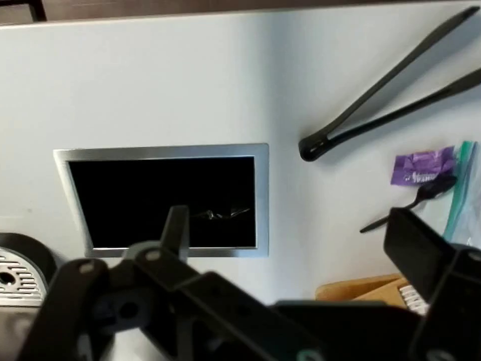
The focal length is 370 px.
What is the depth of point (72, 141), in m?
0.491
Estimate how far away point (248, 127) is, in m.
0.460
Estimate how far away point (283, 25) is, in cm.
40.0
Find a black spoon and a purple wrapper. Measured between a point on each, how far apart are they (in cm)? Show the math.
Black spoon: at (445, 181), depth: about 45.8 cm
Purple wrapper: at (420, 166), depth: about 45.0 cm
Gap across the image: about 4.0 cm
Depth gap = 45.8 - 45.0 = 0.8 cm
Distance = sqrt(gap across the image^2 + depth gap^2) = sqrt(4.0^2 + 0.8^2) = 4.1 cm
